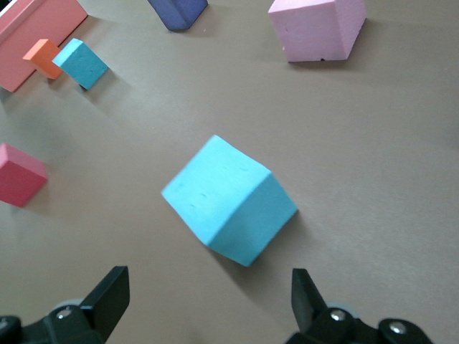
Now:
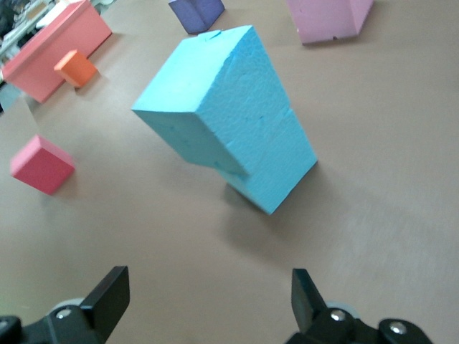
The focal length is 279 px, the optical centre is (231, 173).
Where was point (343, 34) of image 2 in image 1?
[332, 58]
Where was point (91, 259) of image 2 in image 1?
[64, 291]
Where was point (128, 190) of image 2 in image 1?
[102, 214]
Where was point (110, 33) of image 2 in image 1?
[86, 15]
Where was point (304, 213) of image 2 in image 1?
[281, 270]
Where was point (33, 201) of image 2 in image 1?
[4, 212]
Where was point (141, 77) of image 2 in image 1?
[118, 77]
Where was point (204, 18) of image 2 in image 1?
[185, 16]
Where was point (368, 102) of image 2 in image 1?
[354, 145]
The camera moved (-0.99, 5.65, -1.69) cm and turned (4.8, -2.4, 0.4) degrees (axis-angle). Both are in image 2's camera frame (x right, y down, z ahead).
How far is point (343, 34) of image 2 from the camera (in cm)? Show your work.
Match in image 1: (332, 58)
Lens distortion: small
Corrected for the turn = (332, 58) rotated by (-4.8, 2.4, -0.4) degrees = (341, 82)
Shift in y = 82 - 34 = 48 px
Pixels from centre = 82 - 173 = -91 px
Depth = (focal length * move down - pixels from centre * move ahead) / shift = (279 * 5.65 - (-91) * (-1.69)) / 48 = (1576.35 - 153.79) / 48 = 1422.56 / 48 = 29.6 cm
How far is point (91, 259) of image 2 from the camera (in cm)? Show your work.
Match in image 1: (64, 291)
Lens distortion: small
Corrected for the turn = (64, 291) rotated by (-4.8, 2.4, -0.4) degrees = (74, 318)
Shift in y = 318 - 259 = 59 px
Pixels from centre = 318 - 173 = 145 px
Depth = (focal length * move down - pixels from centre * move ahead) / shift = (279 * 5.65 - 145 * (-1.69)) / 59 = (1576.35 - (-245.05)) / 59 = 1821.4 / 59 = 30.9 cm
